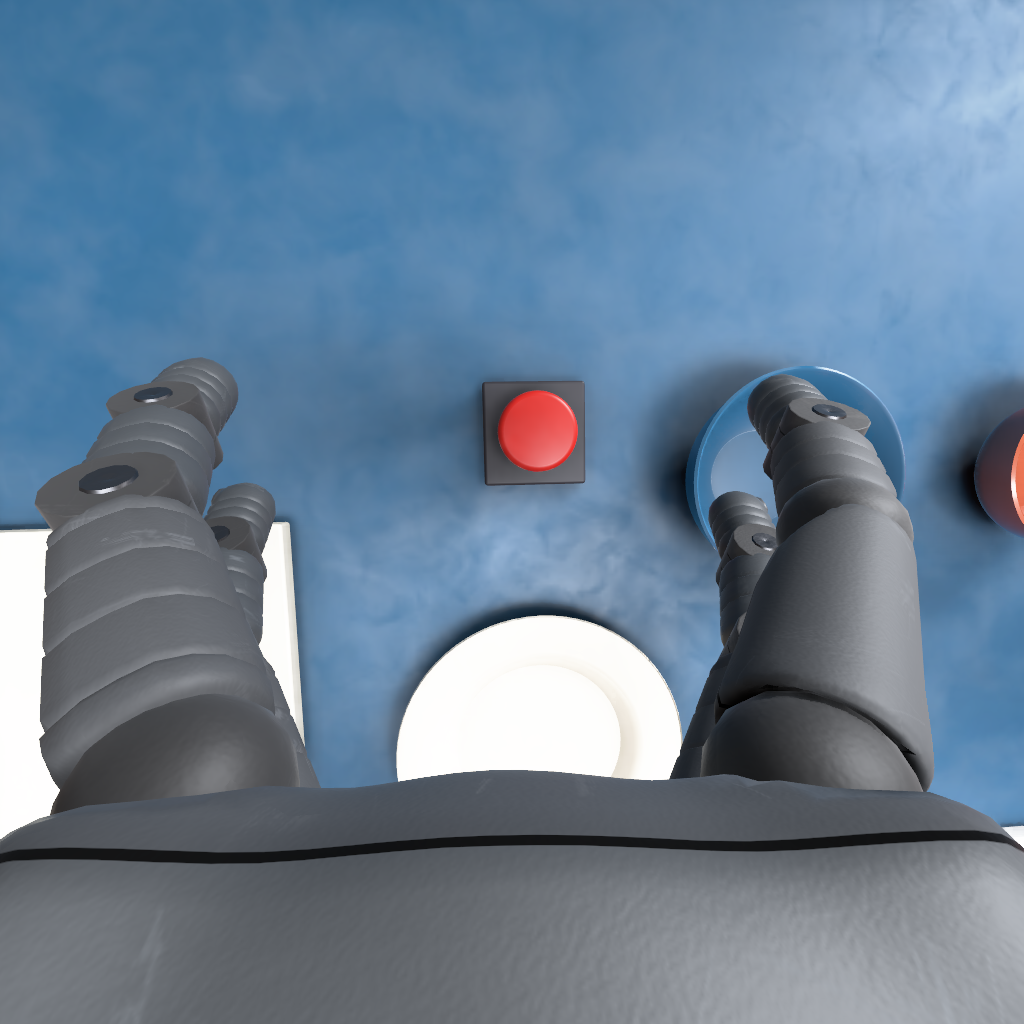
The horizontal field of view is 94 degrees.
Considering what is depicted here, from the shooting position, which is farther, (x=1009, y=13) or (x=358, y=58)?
(x=1009, y=13)

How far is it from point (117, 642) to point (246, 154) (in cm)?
32.8

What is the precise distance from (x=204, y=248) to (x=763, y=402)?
0.31 meters

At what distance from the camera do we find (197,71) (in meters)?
0.26

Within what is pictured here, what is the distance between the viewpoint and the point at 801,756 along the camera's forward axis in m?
0.04

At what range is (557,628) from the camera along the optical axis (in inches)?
11.42

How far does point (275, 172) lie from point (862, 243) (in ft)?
1.17

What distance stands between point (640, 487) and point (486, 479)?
0.324 feet

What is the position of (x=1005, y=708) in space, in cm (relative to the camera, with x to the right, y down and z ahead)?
(34.9, 13.9, 33.6)

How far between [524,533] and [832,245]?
263 millimetres

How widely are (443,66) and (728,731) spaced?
361 mm

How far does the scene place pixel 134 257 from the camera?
0.886 ft

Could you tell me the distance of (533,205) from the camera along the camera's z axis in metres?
0.28

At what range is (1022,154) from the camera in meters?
0.30

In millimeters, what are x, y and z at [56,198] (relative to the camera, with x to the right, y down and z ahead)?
(-254, -175, 265)

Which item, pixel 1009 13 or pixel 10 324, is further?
pixel 1009 13

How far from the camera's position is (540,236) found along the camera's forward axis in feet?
0.93

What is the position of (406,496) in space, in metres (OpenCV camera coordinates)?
(-0.065, -0.010, 0.293)

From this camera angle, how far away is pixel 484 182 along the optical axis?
27.9cm

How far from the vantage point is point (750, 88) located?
11.19 inches
